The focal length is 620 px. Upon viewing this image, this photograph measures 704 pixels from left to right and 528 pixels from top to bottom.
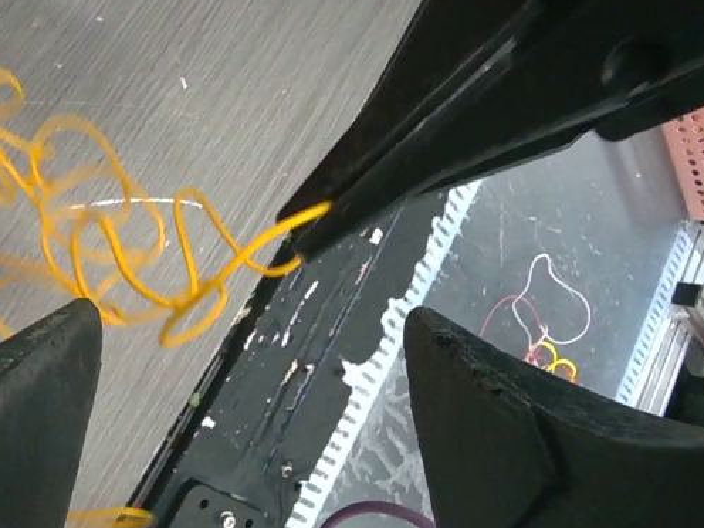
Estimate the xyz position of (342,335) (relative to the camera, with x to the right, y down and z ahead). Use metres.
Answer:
(-0.008, 0.051, 0.444)

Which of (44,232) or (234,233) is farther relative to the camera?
(234,233)

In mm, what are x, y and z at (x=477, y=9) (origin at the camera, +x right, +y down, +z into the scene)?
(21, -44, 108)

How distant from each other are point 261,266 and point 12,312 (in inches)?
6.09

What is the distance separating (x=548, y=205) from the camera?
0.60m

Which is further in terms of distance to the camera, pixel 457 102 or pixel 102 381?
pixel 102 381

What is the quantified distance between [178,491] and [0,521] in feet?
1.00

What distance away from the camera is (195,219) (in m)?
0.36

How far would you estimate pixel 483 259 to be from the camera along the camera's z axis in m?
0.54

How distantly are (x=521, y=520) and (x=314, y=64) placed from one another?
36.1 centimetres

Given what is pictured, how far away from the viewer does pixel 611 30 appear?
0.10 m

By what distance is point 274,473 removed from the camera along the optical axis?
41.5 cm

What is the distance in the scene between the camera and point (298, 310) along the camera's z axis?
0.42 m

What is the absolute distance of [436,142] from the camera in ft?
0.40

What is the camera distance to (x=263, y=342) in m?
0.40

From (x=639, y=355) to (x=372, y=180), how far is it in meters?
0.71

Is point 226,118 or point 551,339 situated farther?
point 551,339

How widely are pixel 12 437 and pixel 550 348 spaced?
1.910 feet

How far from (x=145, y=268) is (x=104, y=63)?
116mm

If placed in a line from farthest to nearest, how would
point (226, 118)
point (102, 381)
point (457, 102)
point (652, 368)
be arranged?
point (652, 368) → point (226, 118) → point (102, 381) → point (457, 102)

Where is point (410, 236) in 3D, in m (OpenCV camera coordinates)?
(0.043, -0.021, 0.479)

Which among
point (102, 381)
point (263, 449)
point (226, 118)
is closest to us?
point (102, 381)

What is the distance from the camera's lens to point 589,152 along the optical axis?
2.101 ft
